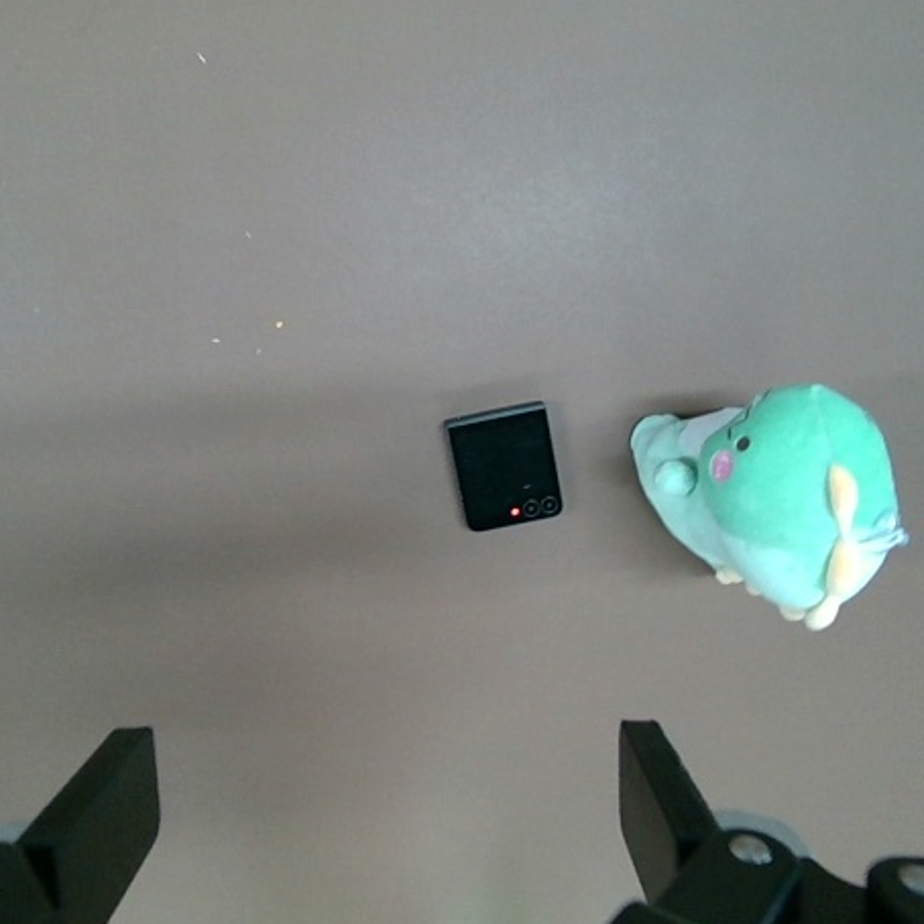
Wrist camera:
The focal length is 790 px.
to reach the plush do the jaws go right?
yes
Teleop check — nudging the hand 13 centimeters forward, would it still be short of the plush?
yes
